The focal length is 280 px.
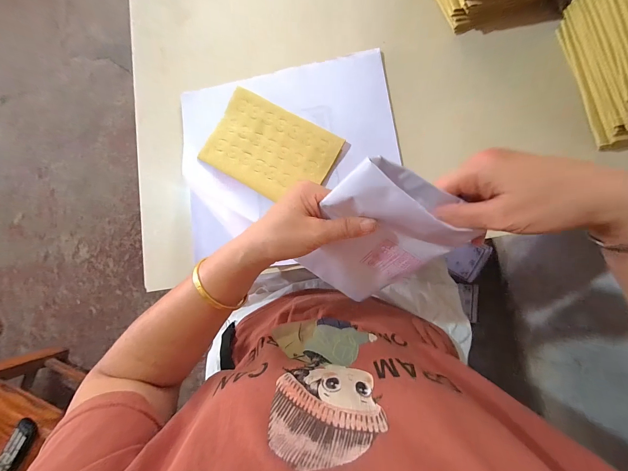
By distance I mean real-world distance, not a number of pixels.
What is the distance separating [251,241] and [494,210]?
0.655 ft

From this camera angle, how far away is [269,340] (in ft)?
1.167

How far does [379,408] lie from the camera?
0.224m

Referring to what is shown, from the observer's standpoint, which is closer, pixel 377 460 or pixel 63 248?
pixel 377 460

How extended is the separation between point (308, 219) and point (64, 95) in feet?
5.451

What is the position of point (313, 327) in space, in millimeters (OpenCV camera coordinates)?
(0, 119, 365)

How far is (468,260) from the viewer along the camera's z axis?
3.071 feet

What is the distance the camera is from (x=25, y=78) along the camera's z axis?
131.4cm

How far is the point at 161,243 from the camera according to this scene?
44.6 cm

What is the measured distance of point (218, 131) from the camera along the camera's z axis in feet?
1.440

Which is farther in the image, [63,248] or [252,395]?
[63,248]

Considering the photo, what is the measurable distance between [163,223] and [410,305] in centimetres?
44.2

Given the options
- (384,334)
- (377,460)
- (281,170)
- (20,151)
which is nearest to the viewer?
(377,460)

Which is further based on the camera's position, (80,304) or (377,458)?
(80,304)

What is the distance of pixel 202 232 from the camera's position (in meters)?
0.417

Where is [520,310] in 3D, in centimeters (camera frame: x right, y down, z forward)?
(65.4, 23.6, 87.5)

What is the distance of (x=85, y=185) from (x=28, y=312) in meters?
0.538

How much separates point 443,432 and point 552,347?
0.808 metres

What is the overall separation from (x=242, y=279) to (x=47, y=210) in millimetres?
1426

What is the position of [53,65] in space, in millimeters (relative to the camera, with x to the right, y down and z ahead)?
(-1223, -800, 1327)

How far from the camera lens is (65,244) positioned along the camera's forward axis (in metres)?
1.151

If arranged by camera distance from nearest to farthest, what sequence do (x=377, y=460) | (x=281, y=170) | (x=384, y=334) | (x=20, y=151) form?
(x=377, y=460)
(x=384, y=334)
(x=281, y=170)
(x=20, y=151)

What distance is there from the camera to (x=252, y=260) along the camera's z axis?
263 millimetres
